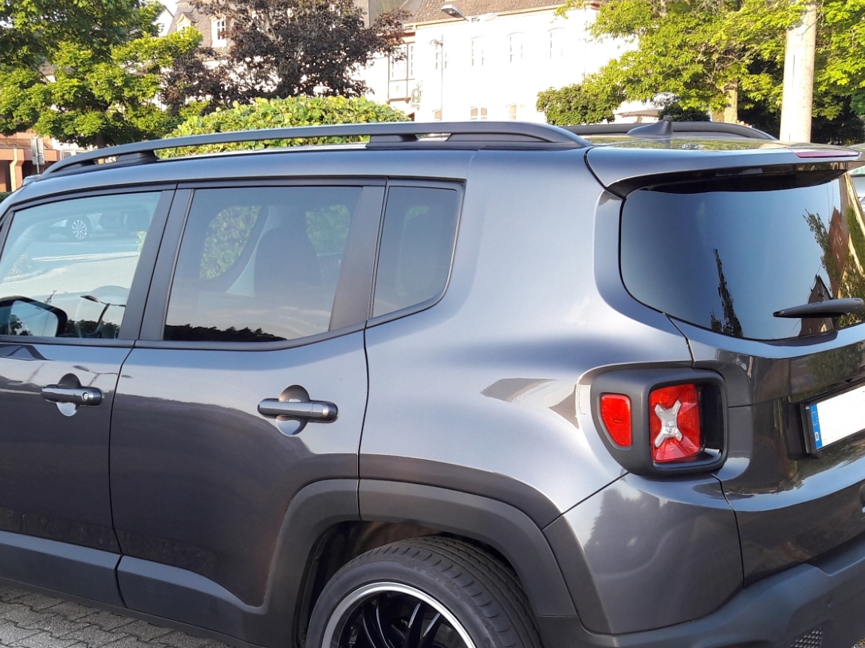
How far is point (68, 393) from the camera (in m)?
3.584
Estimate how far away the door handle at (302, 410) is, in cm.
309.4
